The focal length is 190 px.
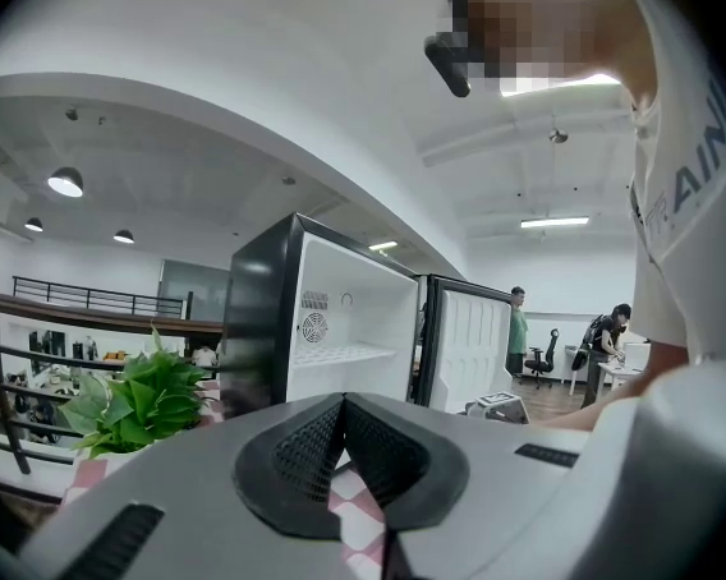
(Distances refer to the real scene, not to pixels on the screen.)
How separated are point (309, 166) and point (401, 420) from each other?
156.8 centimetres

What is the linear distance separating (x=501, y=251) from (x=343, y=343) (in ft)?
15.760

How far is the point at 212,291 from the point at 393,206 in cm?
482.4

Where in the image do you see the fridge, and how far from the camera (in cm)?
(336, 331), 57.2 cm

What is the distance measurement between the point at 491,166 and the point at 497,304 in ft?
9.971

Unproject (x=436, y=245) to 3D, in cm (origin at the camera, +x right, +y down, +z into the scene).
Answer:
(108.3, -65.0, 276.3)

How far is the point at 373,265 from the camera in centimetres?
37.0

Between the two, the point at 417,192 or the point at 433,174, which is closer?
the point at 417,192

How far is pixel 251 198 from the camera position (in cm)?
290.5

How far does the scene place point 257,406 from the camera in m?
0.239

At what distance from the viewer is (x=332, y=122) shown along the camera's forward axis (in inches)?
50.67

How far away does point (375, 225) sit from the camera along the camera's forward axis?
4.136m

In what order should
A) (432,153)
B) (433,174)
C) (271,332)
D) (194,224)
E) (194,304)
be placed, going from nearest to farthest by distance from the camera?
(271,332)
(432,153)
(433,174)
(194,224)
(194,304)

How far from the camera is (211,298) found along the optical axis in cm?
412.4

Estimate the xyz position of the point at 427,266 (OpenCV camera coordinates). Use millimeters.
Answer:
(1671, -617, 4926)

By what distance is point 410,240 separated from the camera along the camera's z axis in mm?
2494

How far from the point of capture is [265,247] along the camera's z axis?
0.283 meters

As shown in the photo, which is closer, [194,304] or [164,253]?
[164,253]
